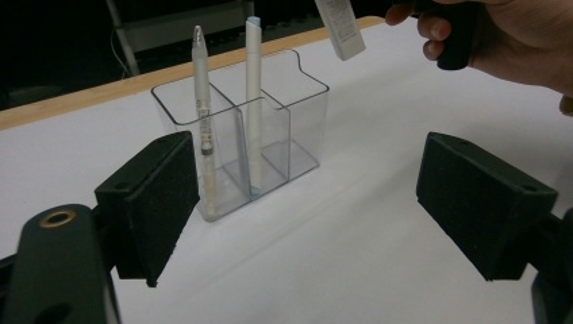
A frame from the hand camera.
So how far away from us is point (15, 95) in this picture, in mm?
Roughly 1663 mm from the viewpoint.
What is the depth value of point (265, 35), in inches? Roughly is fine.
Its depth is about 96 in.
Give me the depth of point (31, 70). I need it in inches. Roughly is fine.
It's roughly 62 in from the lens.
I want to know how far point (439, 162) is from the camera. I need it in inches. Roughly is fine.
4 in, roughly.
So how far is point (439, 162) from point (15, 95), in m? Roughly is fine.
About 2.27 m.
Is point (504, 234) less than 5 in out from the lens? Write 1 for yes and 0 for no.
1
